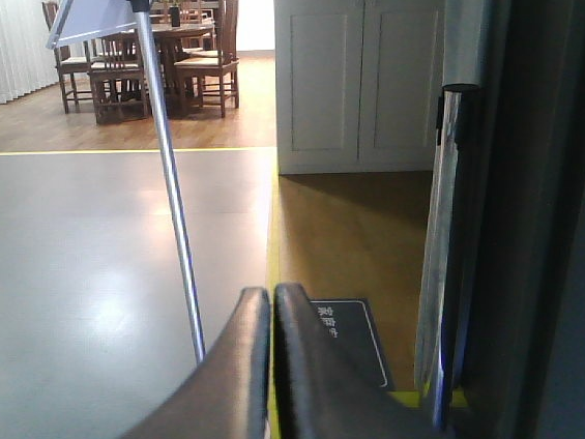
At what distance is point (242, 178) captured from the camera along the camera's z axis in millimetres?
2982

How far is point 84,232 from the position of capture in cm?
239.0

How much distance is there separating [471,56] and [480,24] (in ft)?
0.210

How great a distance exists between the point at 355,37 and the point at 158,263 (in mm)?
1578

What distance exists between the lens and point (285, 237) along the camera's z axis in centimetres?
228.4

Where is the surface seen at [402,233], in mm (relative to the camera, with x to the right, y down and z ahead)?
(480, 60, 2286)

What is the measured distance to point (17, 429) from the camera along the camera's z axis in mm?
1328

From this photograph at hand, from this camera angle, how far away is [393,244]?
7.204ft

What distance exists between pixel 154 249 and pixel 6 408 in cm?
91.9

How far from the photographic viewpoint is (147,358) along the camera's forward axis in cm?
156.6

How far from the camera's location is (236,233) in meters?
2.333

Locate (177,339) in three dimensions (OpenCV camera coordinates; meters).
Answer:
(-0.367, 0.380, 1.643)

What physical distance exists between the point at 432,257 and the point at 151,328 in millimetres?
1050

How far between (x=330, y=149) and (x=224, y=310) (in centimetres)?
145.4

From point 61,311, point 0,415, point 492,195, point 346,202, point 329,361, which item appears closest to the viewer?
point 329,361

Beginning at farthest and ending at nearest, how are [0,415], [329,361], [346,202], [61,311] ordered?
[346,202] > [61,311] > [0,415] > [329,361]

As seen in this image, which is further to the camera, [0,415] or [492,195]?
[0,415]

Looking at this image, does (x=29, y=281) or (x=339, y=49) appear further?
(x=339, y=49)

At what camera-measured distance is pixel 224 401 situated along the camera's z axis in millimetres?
73

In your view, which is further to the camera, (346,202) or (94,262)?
(346,202)

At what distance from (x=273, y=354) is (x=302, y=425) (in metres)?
0.040

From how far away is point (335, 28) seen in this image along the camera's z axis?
2.683 m

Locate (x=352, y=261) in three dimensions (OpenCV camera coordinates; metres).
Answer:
(0.238, 0.167, 2.074)
